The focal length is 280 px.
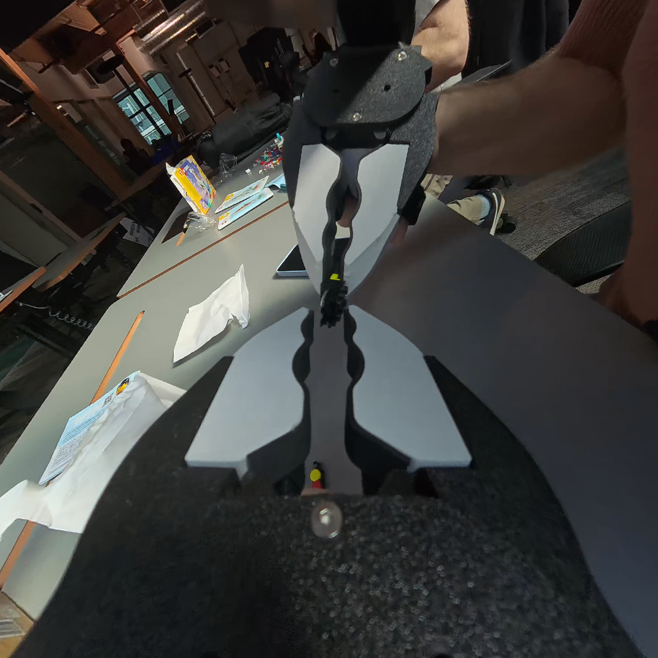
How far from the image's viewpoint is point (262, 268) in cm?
48.2

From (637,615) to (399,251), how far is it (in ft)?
1.042

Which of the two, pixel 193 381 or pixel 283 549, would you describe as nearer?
pixel 283 549

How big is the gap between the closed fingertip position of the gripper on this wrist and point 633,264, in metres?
0.209

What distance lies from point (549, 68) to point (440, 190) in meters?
0.752

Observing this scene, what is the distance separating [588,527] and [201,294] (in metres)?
0.557

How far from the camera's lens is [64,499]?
18.7 centimetres

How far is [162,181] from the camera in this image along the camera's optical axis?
3.981 meters

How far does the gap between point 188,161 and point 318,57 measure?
3.309 m

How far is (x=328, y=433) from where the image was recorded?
0.740ft

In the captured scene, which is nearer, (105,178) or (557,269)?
(557,269)

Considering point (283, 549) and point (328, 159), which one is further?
point (328, 159)

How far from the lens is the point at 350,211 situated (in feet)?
0.730

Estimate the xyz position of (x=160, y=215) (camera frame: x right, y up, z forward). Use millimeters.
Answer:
(-2389, 1613, 3907)

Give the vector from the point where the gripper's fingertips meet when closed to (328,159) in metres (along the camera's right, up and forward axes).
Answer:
(0.000, 0.094, 0.023)

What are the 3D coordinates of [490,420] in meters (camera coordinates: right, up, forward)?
(0.042, -0.024, 0.072)

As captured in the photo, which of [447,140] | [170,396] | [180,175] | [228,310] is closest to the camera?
[447,140]

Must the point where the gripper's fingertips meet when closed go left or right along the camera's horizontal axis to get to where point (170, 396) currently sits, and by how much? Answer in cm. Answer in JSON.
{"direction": "left", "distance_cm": 15.4}

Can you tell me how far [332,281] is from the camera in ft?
0.510

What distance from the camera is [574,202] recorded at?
1242 mm

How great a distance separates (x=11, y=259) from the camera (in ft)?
8.687

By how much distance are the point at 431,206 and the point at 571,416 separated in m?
0.304

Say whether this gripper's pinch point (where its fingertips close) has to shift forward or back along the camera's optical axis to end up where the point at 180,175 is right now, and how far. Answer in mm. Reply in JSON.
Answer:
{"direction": "forward", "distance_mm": 711}

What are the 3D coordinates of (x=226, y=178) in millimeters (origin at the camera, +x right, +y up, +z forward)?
(-433, 638, 1169)

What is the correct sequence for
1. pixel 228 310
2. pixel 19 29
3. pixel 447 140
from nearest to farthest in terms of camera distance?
pixel 447 140 < pixel 228 310 < pixel 19 29

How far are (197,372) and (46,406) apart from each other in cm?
36.2

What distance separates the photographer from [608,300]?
8.57 inches
